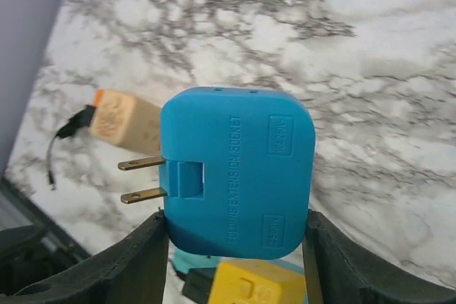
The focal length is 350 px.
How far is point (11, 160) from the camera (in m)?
0.655
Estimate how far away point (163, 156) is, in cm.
13.1
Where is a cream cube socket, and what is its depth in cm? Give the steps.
Pixel: (124, 121)
Opposite edges: (120, 146), (136, 97)
Apparent span = √((136 − 120)² + (146 − 97)²) = 52 px
Real span ≈ 5.5 cm
Depth = focal length × real span / apparent span = 350 × 5.5 / 52 = 37.0 cm
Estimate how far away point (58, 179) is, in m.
0.570
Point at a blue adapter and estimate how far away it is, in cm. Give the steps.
Pixel: (237, 159)
Opposite edges: (159, 165), (310, 179)
Apparent span = √((310 − 159)² + (179 − 165)²) = 152 px
Real span ≈ 5.7 cm
Depth = focal length × real span / apparent span = 350 × 5.7 / 152 = 13.1 cm
